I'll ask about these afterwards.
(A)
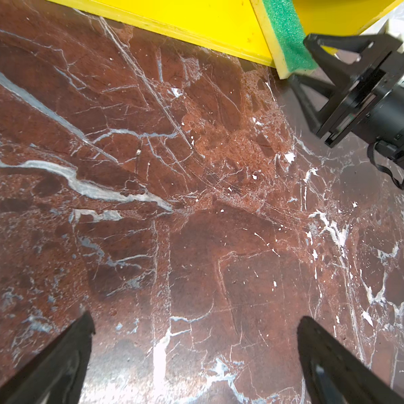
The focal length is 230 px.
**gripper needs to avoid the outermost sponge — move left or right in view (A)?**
left

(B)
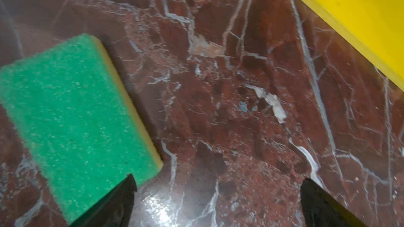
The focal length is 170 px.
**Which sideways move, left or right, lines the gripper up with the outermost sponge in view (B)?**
left

